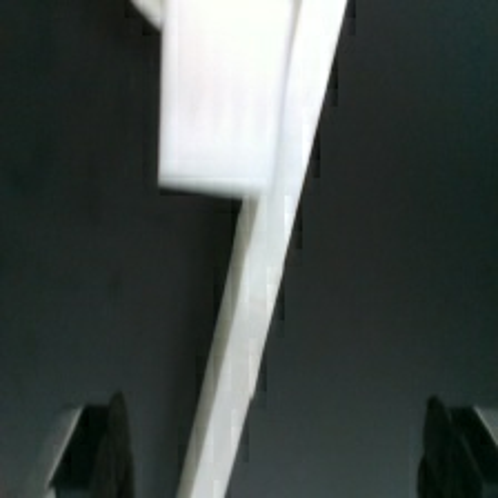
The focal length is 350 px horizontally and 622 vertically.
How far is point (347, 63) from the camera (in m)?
0.198
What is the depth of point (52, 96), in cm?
17.4
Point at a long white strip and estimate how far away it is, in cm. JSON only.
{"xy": [267, 221], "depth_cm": 18.3}
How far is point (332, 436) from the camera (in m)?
0.267
